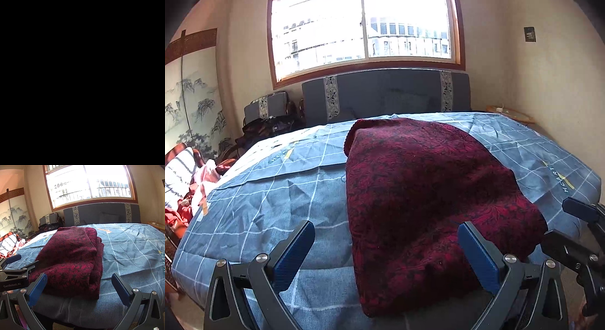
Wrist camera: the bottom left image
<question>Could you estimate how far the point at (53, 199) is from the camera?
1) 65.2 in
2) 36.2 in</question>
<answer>1</answer>
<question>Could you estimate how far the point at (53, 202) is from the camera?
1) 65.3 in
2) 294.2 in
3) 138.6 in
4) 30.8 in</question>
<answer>1</answer>
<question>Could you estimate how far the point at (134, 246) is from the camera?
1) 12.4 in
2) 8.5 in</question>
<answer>1</answer>
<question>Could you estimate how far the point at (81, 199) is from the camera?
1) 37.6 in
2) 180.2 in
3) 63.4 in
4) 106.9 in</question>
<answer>3</answer>
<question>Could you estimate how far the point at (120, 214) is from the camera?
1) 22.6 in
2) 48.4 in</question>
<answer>2</answer>
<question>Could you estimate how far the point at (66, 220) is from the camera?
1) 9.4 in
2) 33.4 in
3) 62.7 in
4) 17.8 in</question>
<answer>3</answer>
